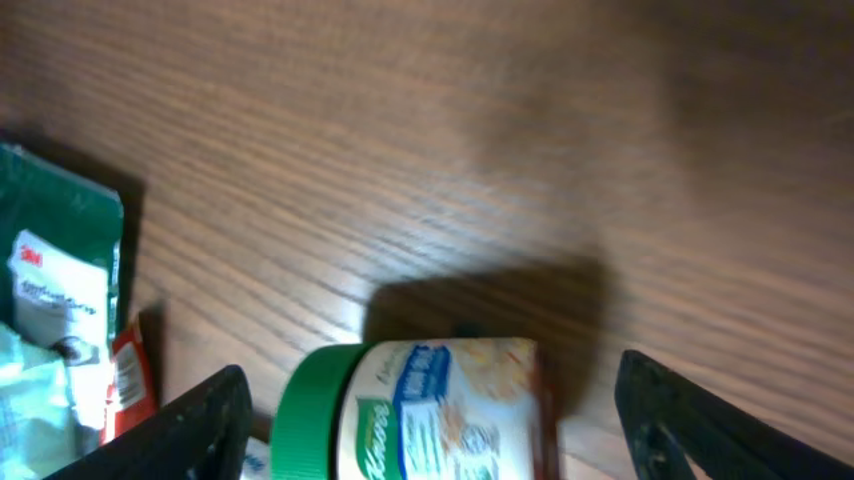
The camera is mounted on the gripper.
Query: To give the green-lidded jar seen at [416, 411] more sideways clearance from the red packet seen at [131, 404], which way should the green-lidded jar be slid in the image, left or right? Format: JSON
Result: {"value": "right"}
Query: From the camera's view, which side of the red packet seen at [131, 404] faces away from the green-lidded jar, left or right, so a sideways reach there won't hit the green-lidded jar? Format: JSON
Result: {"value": "left"}
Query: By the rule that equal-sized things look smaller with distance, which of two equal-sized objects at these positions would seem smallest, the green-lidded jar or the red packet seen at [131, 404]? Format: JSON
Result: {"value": "the red packet"}
